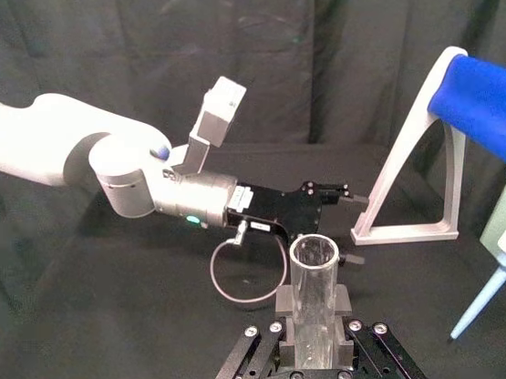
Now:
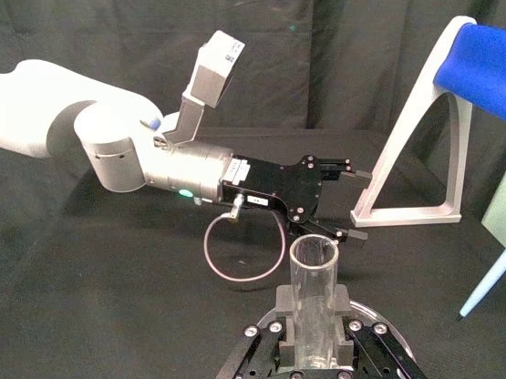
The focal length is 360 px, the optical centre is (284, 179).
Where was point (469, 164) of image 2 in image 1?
[469, 176]
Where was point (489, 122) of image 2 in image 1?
hidden
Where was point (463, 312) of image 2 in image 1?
[454, 334]
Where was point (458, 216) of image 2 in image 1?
[455, 233]
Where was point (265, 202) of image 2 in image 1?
[267, 228]
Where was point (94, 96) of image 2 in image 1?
[107, 128]
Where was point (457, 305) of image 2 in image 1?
[451, 324]
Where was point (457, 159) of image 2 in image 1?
[452, 180]
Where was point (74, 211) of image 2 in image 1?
[87, 232]
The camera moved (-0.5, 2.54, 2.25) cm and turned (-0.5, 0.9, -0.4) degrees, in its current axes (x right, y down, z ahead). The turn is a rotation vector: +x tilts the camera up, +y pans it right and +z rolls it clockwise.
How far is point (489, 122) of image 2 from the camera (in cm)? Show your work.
Same point in image 1: hidden, so can't triangulate
Depth by eye ≈ 81.9 cm
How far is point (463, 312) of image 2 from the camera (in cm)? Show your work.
Same point in image 1: (454, 334)
Lens distortion: small
Without the rotation = (454, 334) rotated by (0.5, -0.9, 0.4) degrees = (445, 330)
Disparity in x = 445 − 463 = -18 px
Pixels from centre = 445 − 284 = 161 px
Depth = (focal length × move right − pixels from centre × move ahead) ÷ disparity = (360 × (-0.5) − 161 × 2.25) ÷ (-18) = (-180 − 362.25) ÷ (-18) = -542.25 ÷ (-18) = 30.1 cm
